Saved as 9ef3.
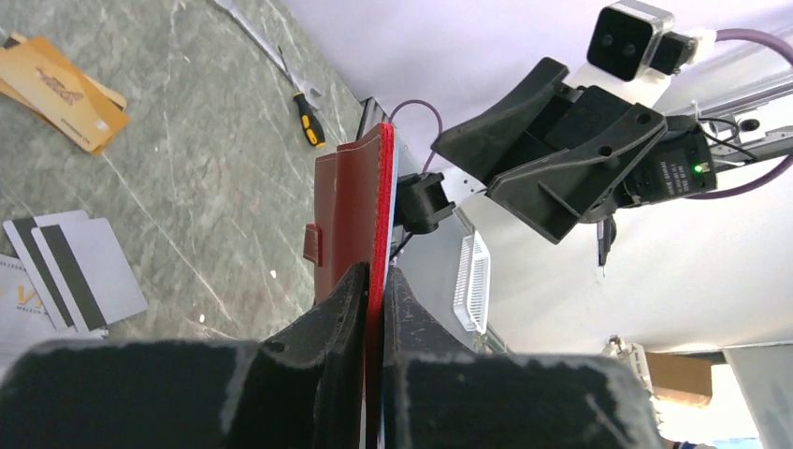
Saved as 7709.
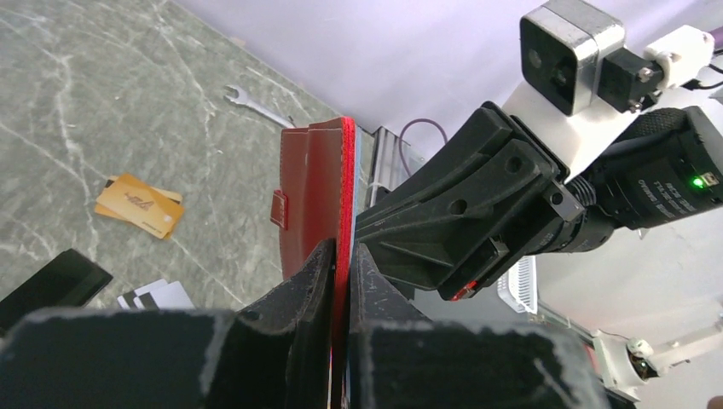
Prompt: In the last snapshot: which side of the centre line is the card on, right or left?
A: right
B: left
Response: B

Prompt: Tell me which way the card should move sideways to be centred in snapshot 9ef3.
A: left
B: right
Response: B

